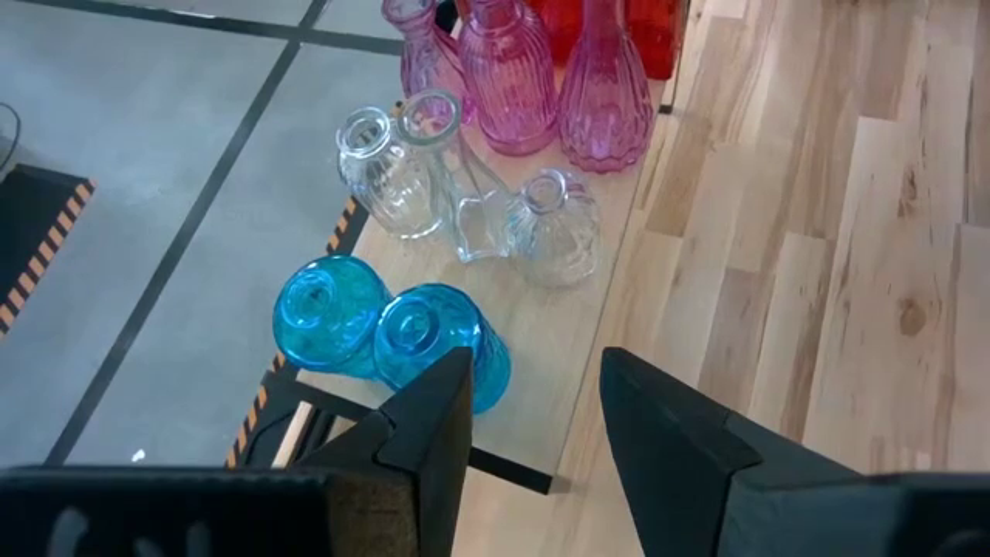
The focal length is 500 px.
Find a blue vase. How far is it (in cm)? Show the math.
Pixel: (334, 296)
Edge pixels: (320, 370), (341, 256)
Apparent span = √((341 - 320)² + (370 - 256)²) = 116 px
Actual span ≈ 6.6 cm
Distance from the camera = focal length · actual span / apparent span = 500 · 6.6 / 116 = 28.4 cm
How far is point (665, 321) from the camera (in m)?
0.468
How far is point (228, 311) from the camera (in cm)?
158.5
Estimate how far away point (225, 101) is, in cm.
197.1
